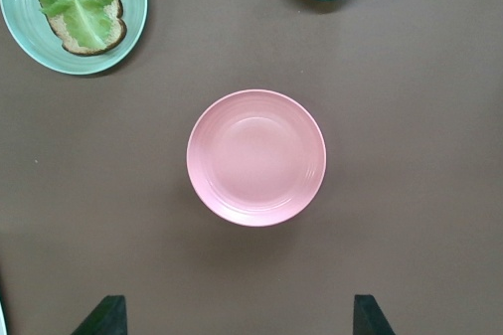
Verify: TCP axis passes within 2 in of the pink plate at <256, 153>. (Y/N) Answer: Y
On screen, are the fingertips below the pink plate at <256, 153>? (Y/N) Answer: Y
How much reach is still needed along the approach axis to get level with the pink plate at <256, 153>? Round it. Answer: 0.41 m
